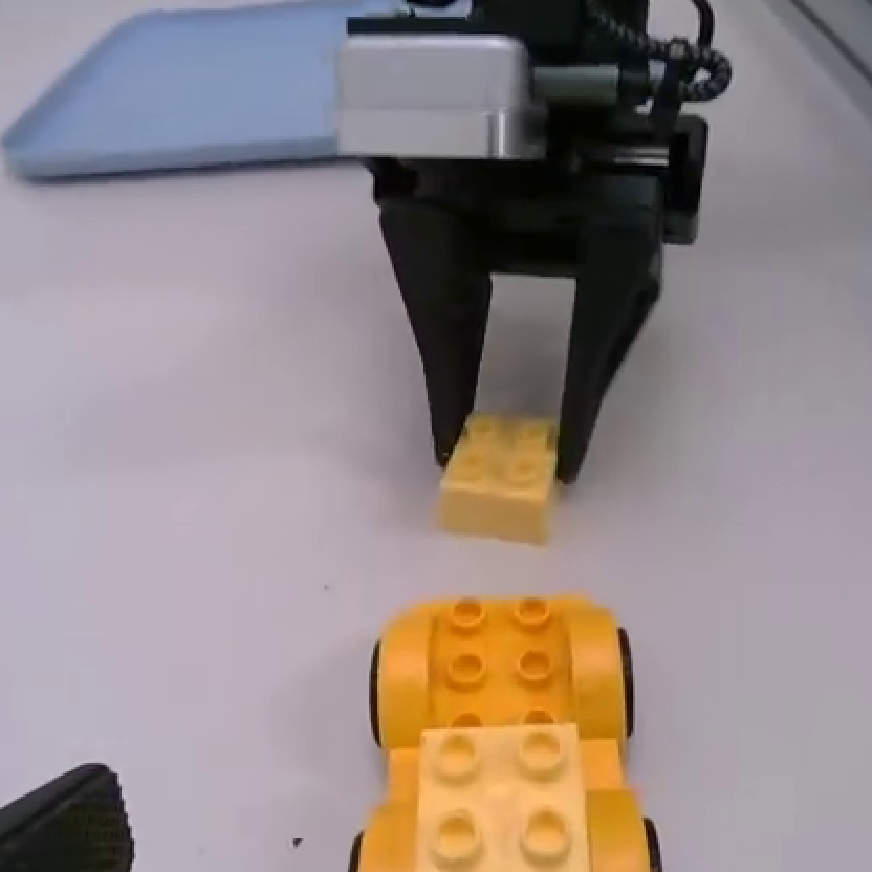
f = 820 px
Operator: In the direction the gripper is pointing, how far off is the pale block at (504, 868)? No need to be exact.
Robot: Roughly 0.03 meters.
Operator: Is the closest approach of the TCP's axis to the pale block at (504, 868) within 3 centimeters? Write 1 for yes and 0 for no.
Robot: 0
